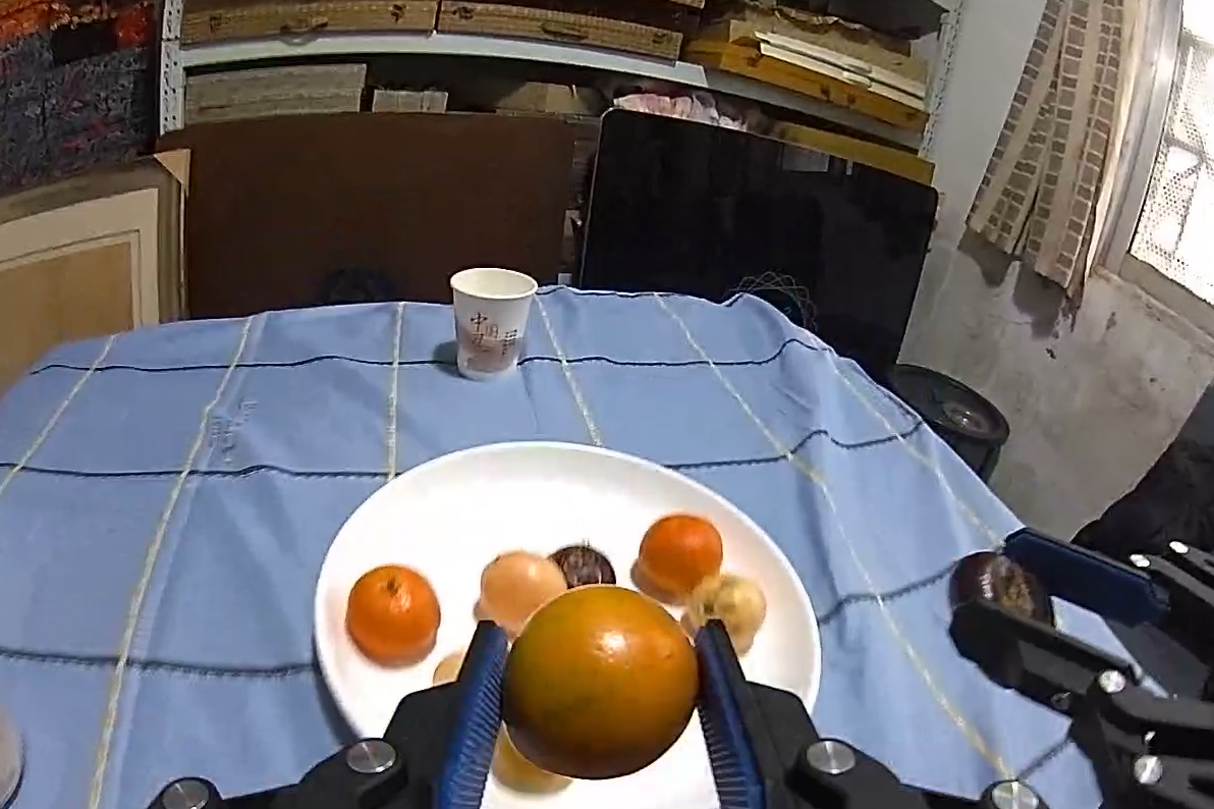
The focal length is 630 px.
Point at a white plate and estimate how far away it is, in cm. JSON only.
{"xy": [474, 505], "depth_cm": 37.6}
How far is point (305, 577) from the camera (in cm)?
32.8
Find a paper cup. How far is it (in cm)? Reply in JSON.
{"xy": [491, 299], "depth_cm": 48.3}
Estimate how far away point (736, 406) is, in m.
0.573
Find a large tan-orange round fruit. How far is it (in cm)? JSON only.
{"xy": [598, 670], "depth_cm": 10.5}
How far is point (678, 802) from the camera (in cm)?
24.5
